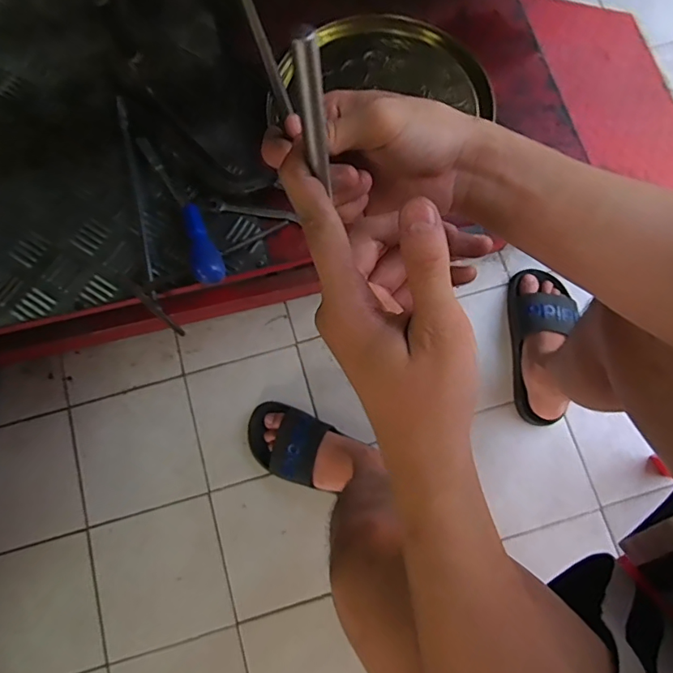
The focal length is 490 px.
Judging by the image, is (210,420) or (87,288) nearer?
(87,288)

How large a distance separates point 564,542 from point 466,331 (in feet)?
2.263

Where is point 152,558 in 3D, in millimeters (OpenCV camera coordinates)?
(-289, 348, 776)

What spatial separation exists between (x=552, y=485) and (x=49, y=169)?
83.9 centimetres

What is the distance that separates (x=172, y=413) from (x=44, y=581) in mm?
318

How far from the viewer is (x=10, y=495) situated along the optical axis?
0.818 m

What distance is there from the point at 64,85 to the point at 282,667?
86.6 cm

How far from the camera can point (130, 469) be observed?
2.674 ft

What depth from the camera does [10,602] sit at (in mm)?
777

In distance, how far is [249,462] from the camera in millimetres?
811

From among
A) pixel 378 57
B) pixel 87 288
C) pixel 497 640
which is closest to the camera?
pixel 497 640

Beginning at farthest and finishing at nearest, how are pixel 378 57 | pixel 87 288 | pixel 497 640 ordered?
pixel 378 57 → pixel 87 288 → pixel 497 640

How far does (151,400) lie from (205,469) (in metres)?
0.151

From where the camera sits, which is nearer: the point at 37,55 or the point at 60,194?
the point at 60,194

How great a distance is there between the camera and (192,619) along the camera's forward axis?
0.754 metres

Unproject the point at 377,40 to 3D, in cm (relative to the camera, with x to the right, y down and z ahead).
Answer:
(5.1, -37.0, 61.8)

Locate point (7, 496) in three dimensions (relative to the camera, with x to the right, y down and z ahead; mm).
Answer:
(-543, 264, 817)

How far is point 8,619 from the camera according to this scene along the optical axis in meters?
0.772

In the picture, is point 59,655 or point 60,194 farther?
point 59,655

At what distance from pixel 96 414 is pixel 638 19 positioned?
1.327 meters

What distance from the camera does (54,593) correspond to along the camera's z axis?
0.774 meters

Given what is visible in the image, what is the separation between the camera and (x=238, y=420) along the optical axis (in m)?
0.830

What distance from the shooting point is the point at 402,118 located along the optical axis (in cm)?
27.1
